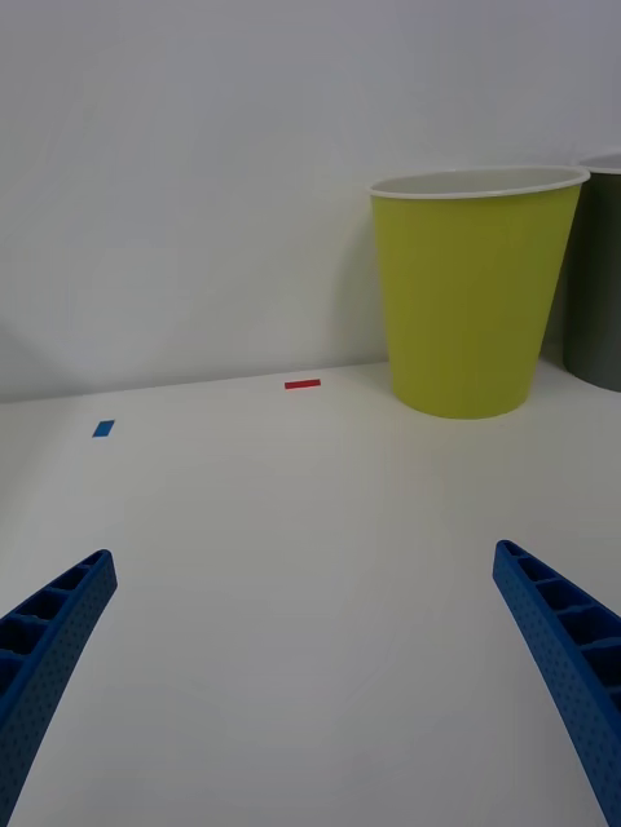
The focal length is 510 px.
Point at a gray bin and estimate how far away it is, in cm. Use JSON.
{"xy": [591, 340], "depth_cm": 56.7}
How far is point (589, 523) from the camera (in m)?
0.391
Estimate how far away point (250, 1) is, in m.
0.494
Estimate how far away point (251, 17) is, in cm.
50.0
